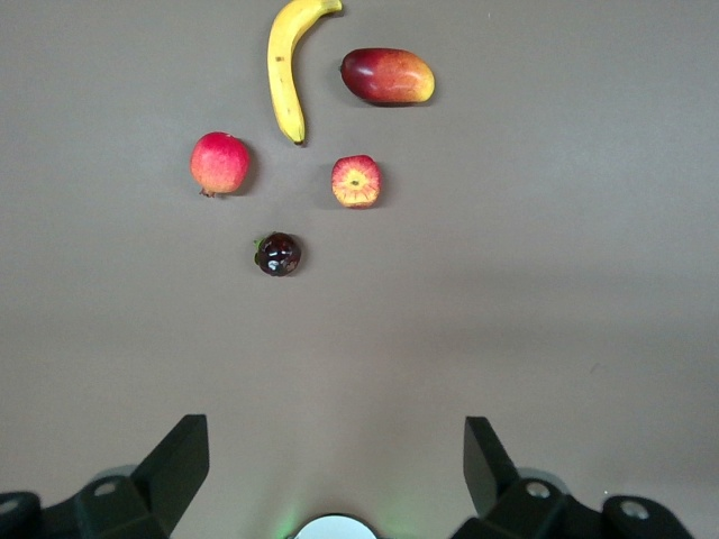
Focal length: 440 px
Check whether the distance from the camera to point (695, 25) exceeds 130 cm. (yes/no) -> No
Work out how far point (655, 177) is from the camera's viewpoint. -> About 60.6 cm
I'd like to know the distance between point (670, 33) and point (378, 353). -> About 59.0 cm
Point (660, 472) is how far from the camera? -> About 68.4 cm
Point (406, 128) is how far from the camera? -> About 60.2 cm
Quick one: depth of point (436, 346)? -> About 65.6 cm
